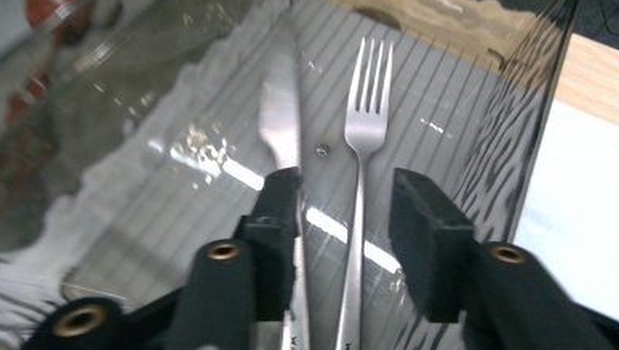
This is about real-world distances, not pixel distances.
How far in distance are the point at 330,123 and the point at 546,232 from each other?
0.420 ft

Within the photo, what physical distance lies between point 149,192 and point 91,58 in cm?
6.9

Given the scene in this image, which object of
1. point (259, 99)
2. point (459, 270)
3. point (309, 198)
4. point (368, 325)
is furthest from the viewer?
point (259, 99)

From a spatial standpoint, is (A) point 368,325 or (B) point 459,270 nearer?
(B) point 459,270

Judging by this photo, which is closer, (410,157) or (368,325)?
(368,325)

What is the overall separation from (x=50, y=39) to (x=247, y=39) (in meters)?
0.105

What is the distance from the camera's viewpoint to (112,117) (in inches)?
6.96

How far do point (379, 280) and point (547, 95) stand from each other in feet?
0.346

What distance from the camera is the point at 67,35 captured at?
137 mm

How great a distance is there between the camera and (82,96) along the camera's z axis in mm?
156

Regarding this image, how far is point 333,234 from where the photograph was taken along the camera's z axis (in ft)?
0.581

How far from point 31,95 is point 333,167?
5.45 inches

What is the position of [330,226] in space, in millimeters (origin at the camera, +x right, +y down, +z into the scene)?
(11, 26, 179)

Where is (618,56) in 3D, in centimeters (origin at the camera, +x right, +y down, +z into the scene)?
(22.8, -8.8, 25.4)

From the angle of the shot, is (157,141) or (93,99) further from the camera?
(157,141)

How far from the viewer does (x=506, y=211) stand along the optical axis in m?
0.111

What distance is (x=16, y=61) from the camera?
0.125 metres

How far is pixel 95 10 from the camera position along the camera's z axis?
0.465 ft

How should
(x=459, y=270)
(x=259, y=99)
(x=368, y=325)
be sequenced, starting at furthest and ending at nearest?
(x=259, y=99) → (x=368, y=325) → (x=459, y=270)

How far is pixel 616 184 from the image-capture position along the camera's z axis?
0.626 ft

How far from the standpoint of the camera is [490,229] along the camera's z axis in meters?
0.118

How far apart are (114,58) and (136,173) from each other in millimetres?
58

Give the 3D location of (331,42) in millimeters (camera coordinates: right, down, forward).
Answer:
(15, -89, 231)
